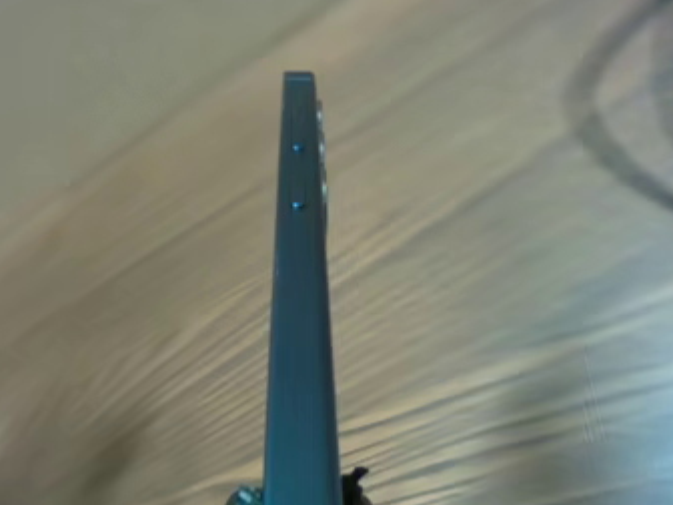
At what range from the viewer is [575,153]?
348 millimetres

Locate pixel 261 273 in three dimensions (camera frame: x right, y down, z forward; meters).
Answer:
(-0.051, 0.015, 0.440)

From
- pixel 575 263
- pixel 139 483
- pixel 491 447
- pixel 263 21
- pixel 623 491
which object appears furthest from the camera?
pixel 263 21

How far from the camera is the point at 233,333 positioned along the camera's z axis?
42.6cm

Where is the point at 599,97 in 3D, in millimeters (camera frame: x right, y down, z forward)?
(142, -83, 358)

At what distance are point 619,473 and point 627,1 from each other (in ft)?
0.876

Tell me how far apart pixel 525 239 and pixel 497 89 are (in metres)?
0.113

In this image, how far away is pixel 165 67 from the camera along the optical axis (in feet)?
1.926

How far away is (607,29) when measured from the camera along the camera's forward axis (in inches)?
14.90

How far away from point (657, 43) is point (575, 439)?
218mm

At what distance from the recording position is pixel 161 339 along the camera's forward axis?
18.28 inches

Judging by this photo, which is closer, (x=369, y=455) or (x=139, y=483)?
(x=369, y=455)

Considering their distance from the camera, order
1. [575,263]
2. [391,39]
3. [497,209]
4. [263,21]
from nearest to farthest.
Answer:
[575,263]
[497,209]
[391,39]
[263,21]

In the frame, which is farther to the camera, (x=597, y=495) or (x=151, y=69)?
(x=151, y=69)

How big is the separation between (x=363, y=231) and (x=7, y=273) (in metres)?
0.442

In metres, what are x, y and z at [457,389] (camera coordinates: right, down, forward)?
(0.059, 0.067, 0.316)

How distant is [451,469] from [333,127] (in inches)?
10.49

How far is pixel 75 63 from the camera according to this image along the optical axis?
571 mm

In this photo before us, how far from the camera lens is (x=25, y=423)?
510mm

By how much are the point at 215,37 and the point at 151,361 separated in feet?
0.954

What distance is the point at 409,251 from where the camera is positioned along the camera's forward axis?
1.236 feet

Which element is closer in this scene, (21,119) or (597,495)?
(597,495)

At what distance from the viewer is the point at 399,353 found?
345 millimetres
